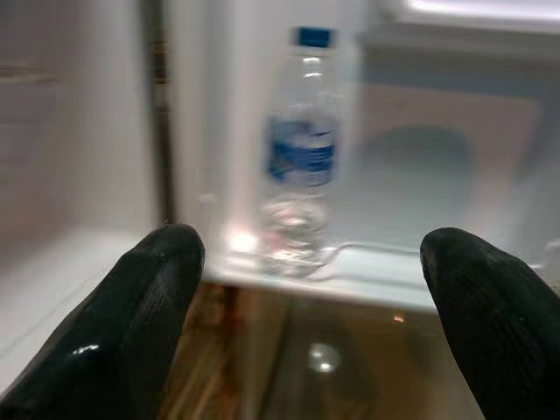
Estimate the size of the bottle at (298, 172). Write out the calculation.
Physical size ≈ 21.7 cm
Endpoints: (290, 274), (311, 28)
Size in the image = √((311 − 290)² + (274 − 28)²) = 247 px
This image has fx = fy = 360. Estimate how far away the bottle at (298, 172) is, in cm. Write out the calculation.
Distance from the camera = focal length × physical size ÷ size in the image = 360 × 21.7 ÷ 247 = 31.6 cm
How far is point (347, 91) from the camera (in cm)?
29.4
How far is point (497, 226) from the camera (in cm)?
32.9
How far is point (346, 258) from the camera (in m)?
0.364
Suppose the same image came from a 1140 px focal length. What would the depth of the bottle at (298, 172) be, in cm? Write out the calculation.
Distance from the camera = focal length × physical size ÷ size in the image = 1140 × 21.7 ÷ 247 = 100.2 cm
